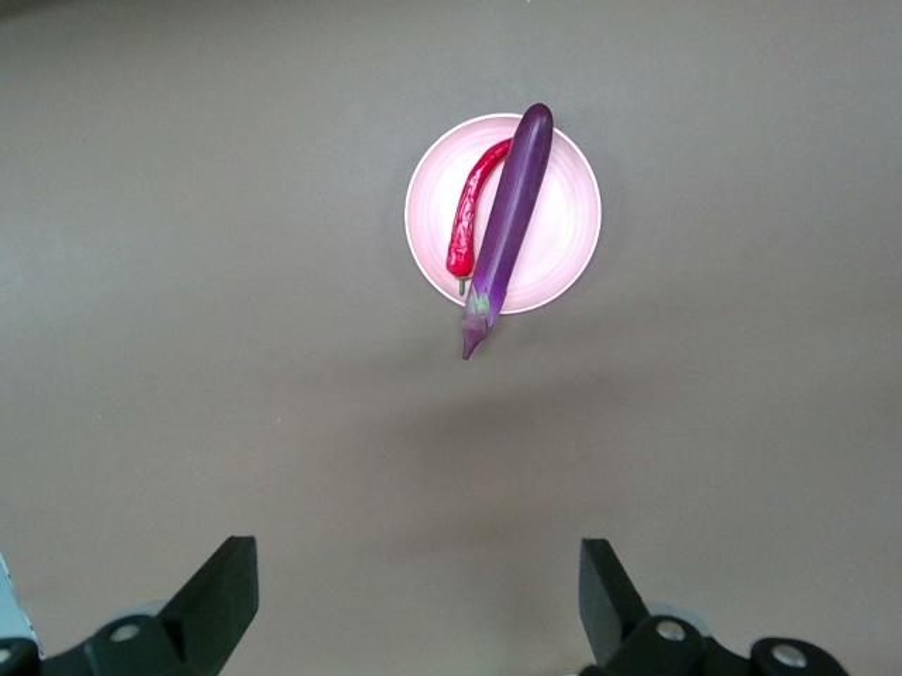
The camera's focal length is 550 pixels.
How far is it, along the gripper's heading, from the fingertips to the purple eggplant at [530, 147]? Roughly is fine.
36 centimetres.
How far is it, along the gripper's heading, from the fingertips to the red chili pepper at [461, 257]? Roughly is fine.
40 centimetres.
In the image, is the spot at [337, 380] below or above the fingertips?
In the image, the spot at [337, 380] is above the fingertips.
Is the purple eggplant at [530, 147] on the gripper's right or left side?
Easy: right.
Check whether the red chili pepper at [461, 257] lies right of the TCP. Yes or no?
yes
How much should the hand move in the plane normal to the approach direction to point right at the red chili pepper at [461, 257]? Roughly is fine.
Move the gripper 2 centimetres right and 12 centimetres up.
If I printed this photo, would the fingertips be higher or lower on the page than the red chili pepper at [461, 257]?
In the photo, the fingertips appear lower than the red chili pepper at [461, 257].
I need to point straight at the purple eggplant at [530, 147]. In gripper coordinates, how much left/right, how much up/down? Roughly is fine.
The in-plane displacement from the gripper axis to the purple eggplant at [530, 147] amounts to 8 centimetres right and 21 centimetres up.
